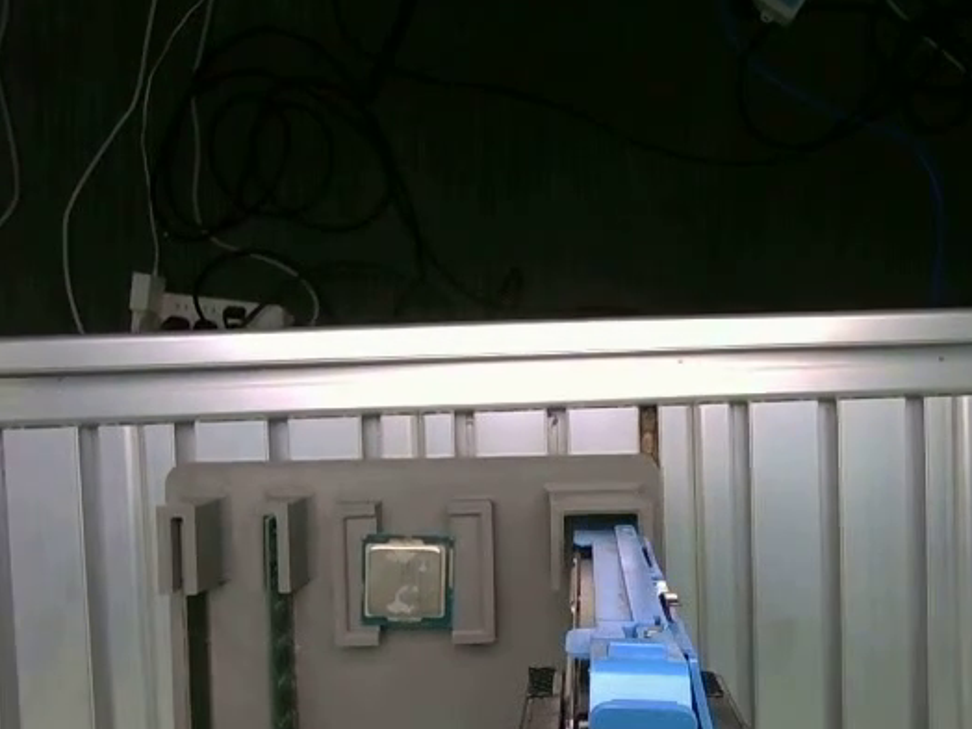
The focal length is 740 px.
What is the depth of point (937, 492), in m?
0.330
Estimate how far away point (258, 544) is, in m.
0.305
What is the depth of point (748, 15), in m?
1.146
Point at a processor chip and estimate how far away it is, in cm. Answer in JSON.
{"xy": [405, 570], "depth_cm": 29.8}
